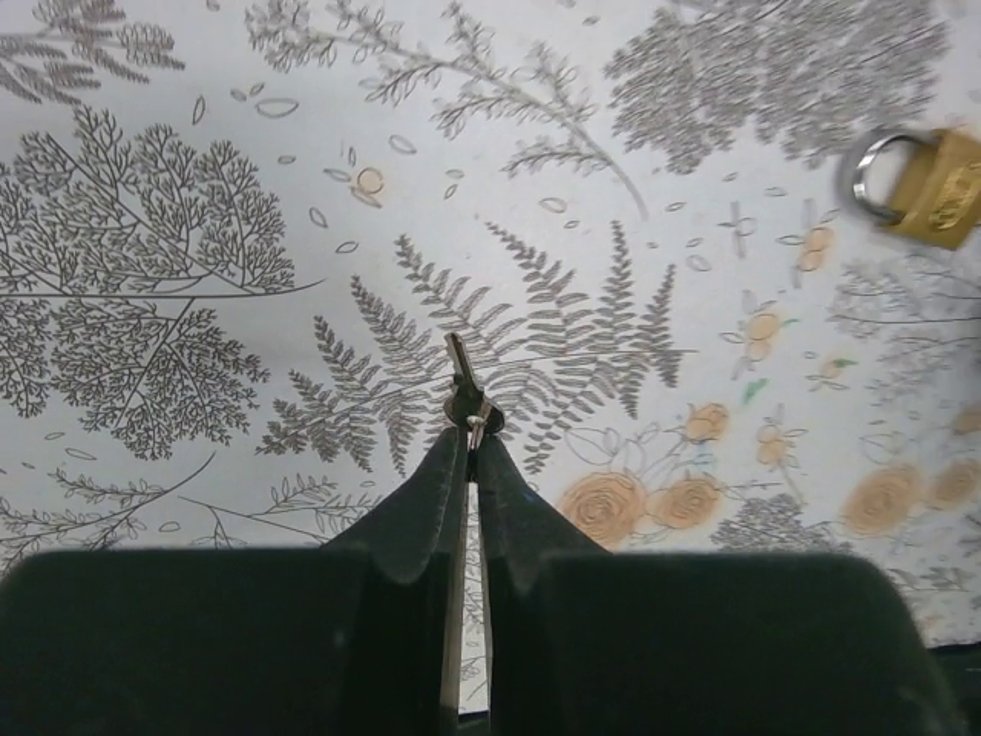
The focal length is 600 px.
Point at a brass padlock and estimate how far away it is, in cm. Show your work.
Location: (925, 181)
Endpoints: (908, 129), (908, 236)
Size in pixels = 236 − 129 = 107 px
Actual size ≈ 3.7 cm
Distance = focal length × actual size ÷ size in pixels = 600 × 3.7 ÷ 107 = 20.7 cm
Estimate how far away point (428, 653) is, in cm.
5.4
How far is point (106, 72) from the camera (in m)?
0.156
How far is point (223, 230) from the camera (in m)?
0.177
